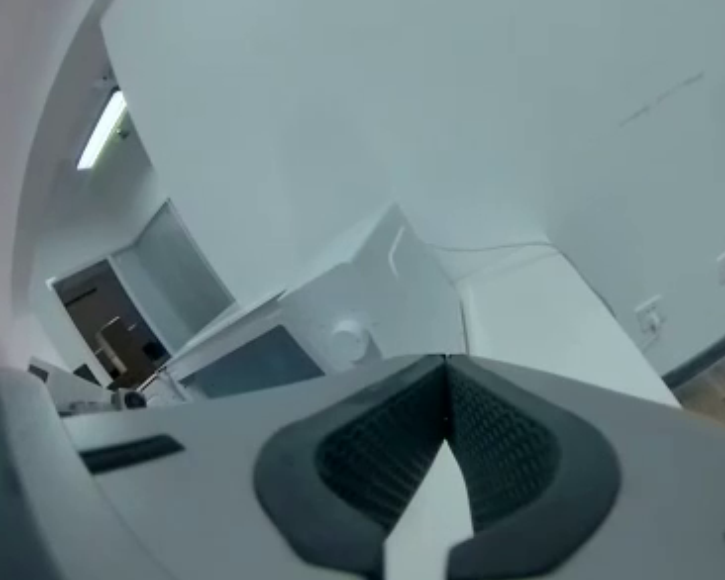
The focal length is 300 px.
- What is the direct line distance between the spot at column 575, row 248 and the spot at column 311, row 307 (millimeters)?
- roughly 617mm
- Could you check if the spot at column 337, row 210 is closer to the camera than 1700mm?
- yes
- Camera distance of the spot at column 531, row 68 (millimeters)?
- roughly 439mm
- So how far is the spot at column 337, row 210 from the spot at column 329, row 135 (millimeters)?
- roughly 181mm
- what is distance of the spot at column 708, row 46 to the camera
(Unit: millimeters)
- roughly 241mm
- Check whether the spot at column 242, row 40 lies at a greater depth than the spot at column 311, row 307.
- yes
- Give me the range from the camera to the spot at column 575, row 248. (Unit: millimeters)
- roughly 589mm
